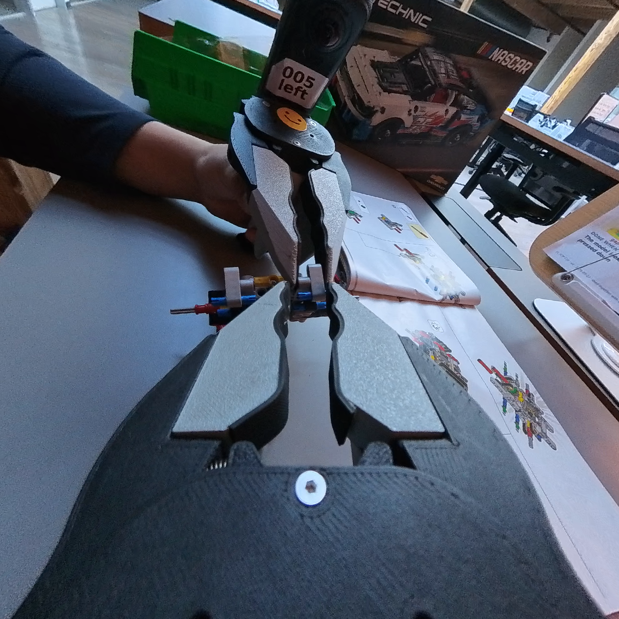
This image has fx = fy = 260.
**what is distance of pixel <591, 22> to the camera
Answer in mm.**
4686 mm

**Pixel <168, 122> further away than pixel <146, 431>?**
yes

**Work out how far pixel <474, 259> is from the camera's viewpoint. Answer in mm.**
453 mm

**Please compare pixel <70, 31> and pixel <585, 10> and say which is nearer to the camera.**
pixel <70, 31>

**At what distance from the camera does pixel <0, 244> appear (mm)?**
808 mm

